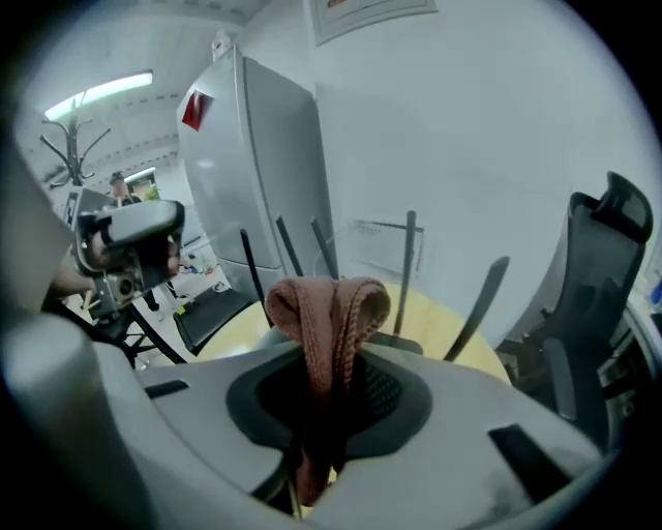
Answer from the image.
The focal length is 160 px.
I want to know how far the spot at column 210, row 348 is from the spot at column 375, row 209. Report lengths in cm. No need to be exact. 66
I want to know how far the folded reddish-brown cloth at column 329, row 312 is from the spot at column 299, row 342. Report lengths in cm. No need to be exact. 3
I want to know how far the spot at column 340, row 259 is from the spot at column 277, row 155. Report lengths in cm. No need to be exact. 55
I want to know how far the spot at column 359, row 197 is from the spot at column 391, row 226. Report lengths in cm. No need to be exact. 17
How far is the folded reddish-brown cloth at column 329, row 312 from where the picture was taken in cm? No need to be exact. 9
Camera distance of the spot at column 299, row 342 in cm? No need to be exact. 9
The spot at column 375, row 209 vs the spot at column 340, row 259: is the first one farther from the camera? no
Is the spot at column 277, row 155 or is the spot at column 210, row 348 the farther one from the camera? spot at column 277, row 155
